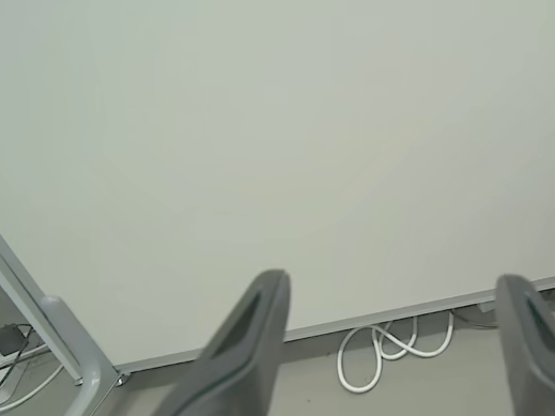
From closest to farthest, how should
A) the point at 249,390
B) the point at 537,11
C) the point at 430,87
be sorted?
the point at 249,390 → the point at 537,11 → the point at 430,87

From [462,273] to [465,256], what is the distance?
0.03 m

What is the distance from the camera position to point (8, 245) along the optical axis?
90.7 centimetres

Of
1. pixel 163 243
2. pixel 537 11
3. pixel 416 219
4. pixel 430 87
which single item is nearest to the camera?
pixel 537 11

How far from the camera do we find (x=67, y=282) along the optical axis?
3.000 ft

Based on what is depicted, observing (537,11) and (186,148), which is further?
(186,148)

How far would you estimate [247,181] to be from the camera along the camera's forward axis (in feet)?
2.45

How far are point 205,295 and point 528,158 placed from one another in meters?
0.53

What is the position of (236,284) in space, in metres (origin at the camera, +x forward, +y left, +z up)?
(0.832, 0.061, -0.119)

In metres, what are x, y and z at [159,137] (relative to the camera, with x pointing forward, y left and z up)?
(0.751, 0.149, 0.091)

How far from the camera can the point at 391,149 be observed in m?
0.67

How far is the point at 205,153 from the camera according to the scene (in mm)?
743

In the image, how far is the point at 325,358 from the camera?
0.88 m

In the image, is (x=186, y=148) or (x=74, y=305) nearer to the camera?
(x=186, y=148)

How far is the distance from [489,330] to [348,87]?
432 mm

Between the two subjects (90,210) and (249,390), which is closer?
(249,390)

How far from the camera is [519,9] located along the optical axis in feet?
1.84

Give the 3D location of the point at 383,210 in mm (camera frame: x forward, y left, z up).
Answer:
(713, -144, -2)

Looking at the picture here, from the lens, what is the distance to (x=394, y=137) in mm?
663

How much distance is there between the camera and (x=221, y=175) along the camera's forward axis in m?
0.75

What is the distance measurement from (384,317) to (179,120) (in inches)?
15.92

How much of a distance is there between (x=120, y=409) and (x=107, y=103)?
1.838 ft

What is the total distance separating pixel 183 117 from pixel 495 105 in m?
0.40
